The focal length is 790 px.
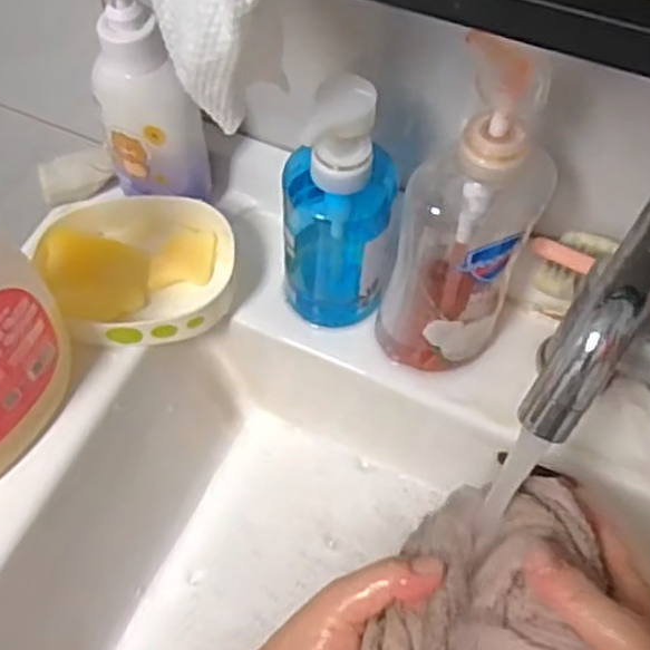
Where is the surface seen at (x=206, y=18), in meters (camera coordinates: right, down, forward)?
(-0.046, -0.120, 0.301)

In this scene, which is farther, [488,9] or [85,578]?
[85,578]

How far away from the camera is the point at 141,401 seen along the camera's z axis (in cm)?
54.3

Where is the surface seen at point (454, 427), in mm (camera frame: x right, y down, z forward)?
(86, 68, 546)

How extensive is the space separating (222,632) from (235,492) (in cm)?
10.3

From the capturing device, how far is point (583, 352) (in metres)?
0.336

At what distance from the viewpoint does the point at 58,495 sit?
495 millimetres

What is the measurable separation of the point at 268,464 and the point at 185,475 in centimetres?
6.7

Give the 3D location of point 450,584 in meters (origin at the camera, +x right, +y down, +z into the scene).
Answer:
(0.061, 0.126, 0.400)

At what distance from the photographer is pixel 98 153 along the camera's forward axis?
22.84 inches

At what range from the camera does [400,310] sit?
50.1 centimetres

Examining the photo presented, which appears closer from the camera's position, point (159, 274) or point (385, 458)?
point (159, 274)

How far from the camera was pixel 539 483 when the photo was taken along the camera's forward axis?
421 mm

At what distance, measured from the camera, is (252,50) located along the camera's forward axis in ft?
1.137

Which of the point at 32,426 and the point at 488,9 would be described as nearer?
the point at 488,9

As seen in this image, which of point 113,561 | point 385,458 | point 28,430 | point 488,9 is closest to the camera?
point 488,9

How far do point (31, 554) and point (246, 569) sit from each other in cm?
16.2

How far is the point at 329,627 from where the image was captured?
1.302 feet

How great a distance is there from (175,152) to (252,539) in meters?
0.290

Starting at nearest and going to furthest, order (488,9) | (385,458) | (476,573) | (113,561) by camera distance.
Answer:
(488,9), (476,573), (113,561), (385,458)

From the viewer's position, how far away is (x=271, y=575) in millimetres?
580

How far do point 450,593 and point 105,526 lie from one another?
0.829ft

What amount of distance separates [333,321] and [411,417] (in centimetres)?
8.5
